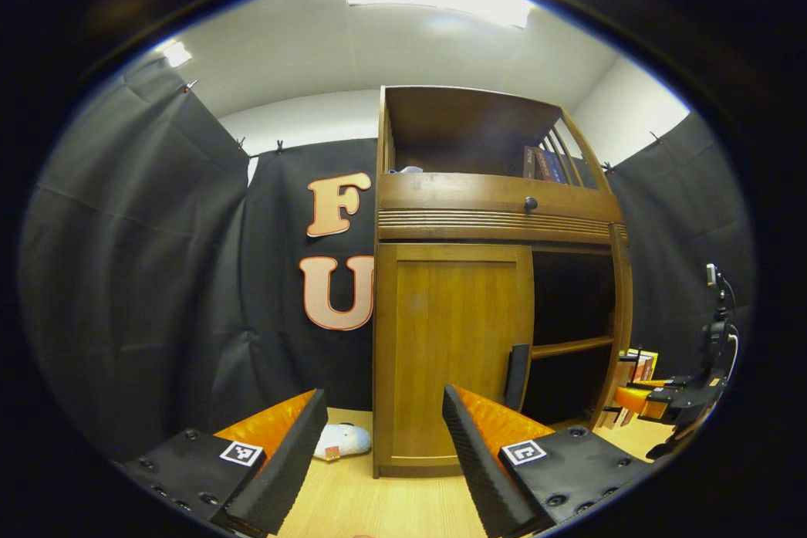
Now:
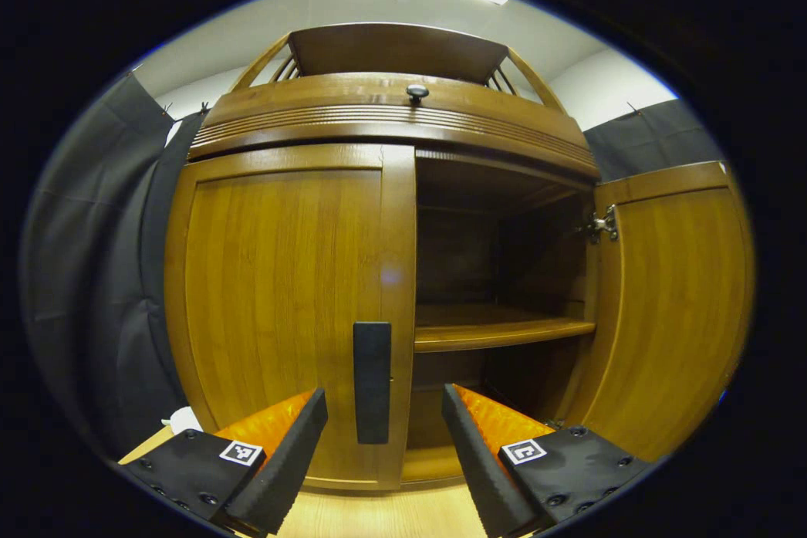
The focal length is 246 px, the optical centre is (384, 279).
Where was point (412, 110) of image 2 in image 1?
[526, 217]
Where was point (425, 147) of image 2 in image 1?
[535, 244]
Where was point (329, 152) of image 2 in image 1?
[487, 250]
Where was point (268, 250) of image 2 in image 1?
[458, 310]
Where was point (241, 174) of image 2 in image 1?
[433, 260]
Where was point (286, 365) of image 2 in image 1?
[463, 375]
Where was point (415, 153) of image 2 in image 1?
[532, 250]
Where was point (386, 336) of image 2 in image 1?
[525, 352]
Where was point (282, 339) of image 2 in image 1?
[464, 360]
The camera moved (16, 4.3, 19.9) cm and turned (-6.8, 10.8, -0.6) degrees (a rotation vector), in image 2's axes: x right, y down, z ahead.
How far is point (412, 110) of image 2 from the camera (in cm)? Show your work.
In image 1: (526, 217)
Lens distortion: too large to triangulate
Depth ~ 21.9 cm
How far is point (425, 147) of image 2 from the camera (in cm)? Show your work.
In image 1: (535, 244)
Lens distortion: too large to triangulate
Depth ~ 22.7 cm
